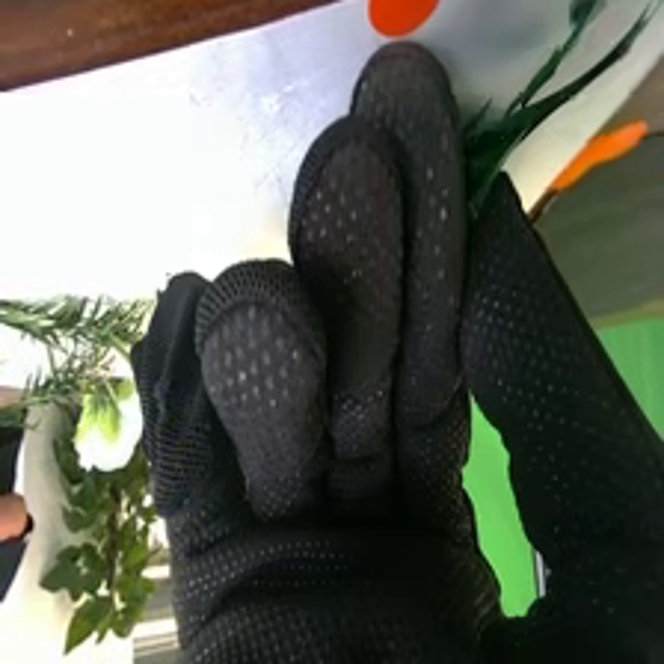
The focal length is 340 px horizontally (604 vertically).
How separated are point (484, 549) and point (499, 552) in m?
0.06

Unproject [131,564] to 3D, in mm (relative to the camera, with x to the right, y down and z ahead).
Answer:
(-1644, 1071, 2686)

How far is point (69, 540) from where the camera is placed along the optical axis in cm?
255.9

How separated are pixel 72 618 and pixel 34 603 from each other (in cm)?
27.2

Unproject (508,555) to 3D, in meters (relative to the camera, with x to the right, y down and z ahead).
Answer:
(0.644, 0.473, 1.236)

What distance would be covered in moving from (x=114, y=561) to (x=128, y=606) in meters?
0.24

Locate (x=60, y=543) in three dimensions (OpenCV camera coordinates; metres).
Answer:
(-2.085, 0.917, 2.521)

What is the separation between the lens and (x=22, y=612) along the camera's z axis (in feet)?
7.42

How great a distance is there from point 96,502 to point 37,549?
1.193 feet

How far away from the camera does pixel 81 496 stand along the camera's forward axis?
256.0 cm

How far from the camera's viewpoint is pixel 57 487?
2.53 m

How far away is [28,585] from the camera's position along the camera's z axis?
2301mm

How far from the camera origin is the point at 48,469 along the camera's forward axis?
248.2cm

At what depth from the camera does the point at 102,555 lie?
2621 mm

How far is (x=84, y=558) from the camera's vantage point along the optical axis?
2549 mm

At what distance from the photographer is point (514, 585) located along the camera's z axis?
4.022ft

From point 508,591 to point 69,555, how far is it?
297.0 centimetres
